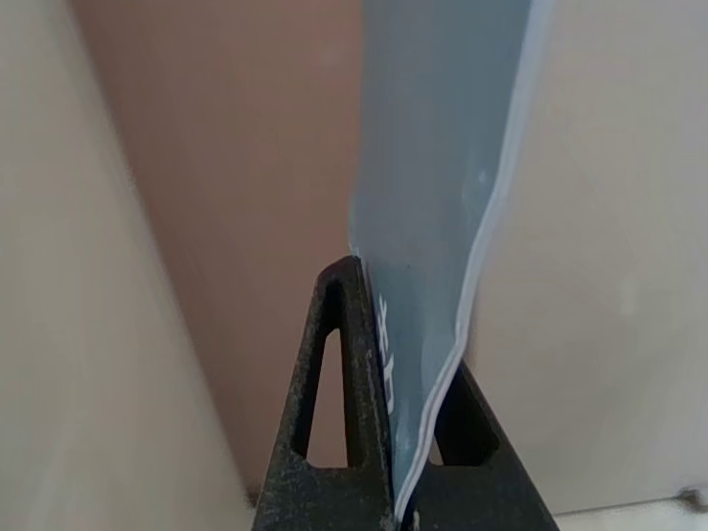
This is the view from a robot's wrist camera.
the spot at pixel (57, 128)-the spot at pixel (226, 16) closer to camera ... spot at pixel (57, 128)
the spot at pixel (592, 361)-the spot at pixel (115, 472) closer to camera ... spot at pixel (115, 472)
the spot at pixel (605, 430)-the spot at pixel (110, 485) closer to camera ... spot at pixel (110, 485)
camera-to-spot at pixel (104, 254) distance (metres) ... 0.449
